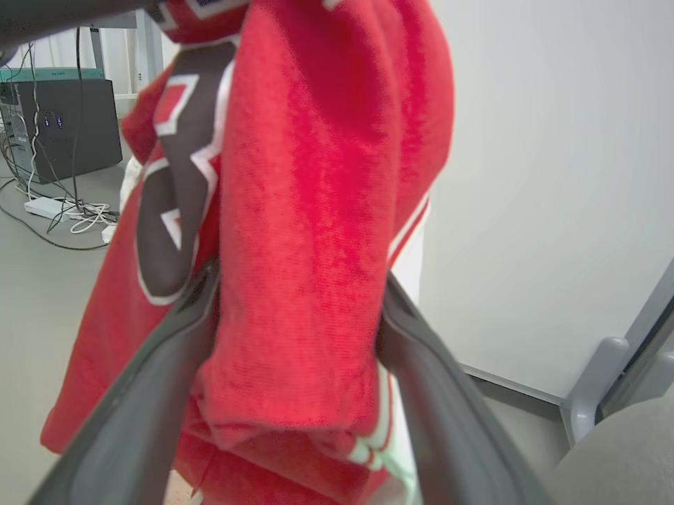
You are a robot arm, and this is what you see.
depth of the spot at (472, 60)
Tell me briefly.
20.6 inches.
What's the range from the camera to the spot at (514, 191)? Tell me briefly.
It's roughly 22.7 inches from the lens.
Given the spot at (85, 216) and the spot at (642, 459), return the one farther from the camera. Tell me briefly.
The more distant is the spot at (85, 216).
